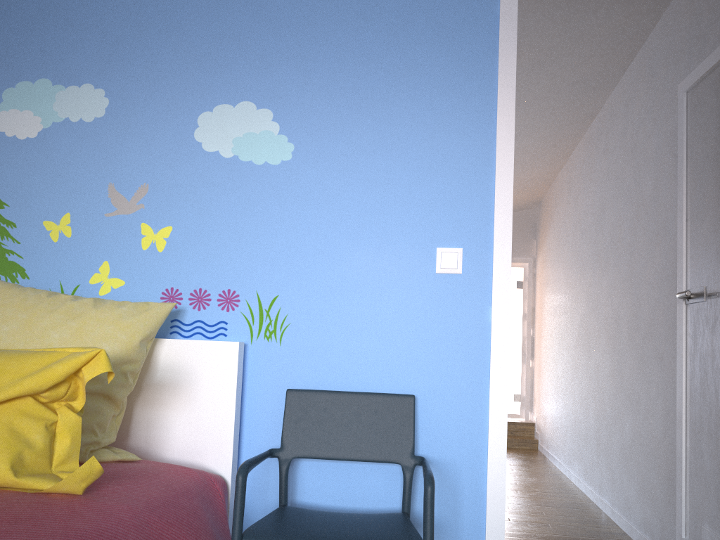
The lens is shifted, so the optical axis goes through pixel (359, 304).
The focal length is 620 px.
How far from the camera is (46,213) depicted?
2.12 m

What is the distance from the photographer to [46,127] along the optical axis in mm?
2147

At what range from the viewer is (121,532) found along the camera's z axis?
50.3 inches

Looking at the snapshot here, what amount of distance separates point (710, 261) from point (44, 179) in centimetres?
253

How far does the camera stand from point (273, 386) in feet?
6.46

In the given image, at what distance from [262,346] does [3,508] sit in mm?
912

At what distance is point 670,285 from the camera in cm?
337

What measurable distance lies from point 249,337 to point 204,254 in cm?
31

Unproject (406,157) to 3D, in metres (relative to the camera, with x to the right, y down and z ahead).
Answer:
(0.15, -0.46, 1.98)

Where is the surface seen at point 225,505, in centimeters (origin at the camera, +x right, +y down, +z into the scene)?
(-39, 58, 178)

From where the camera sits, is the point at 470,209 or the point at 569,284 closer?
the point at 470,209

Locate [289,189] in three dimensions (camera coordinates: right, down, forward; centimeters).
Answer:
(-23, -37, 202)

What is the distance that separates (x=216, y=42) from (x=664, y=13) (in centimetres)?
282

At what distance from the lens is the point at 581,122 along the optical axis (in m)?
5.25

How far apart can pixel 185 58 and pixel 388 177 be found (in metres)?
0.81

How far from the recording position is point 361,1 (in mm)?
2038

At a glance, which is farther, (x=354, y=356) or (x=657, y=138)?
(x=657, y=138)

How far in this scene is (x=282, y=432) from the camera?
1856mm

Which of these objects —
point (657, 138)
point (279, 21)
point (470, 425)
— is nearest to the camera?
point (470, 425)

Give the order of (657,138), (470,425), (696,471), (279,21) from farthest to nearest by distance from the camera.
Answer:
(657,138)
(696,471)
(279,21)
(470,425)

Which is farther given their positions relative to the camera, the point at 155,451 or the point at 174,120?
the point at 174,120

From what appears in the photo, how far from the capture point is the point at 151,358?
1.94m

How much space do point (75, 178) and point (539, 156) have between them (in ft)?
15.9
